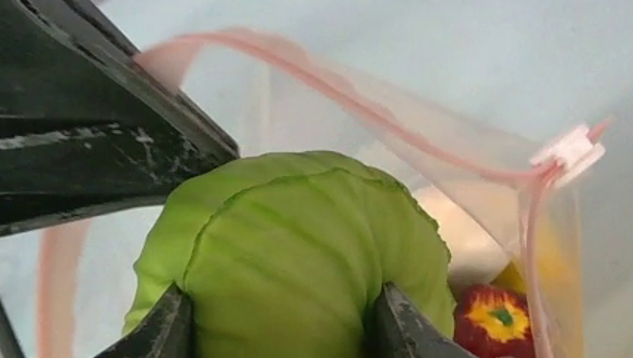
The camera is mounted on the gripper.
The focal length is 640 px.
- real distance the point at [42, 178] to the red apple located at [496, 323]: 17.6 cm
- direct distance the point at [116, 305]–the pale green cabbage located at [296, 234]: 37.8 cm
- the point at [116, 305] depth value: 46.6 cm
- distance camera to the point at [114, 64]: 14.5 cm
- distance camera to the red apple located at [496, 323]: 24.8 cm
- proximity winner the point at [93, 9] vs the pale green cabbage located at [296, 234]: The pale green cabbage located at [296, 234]
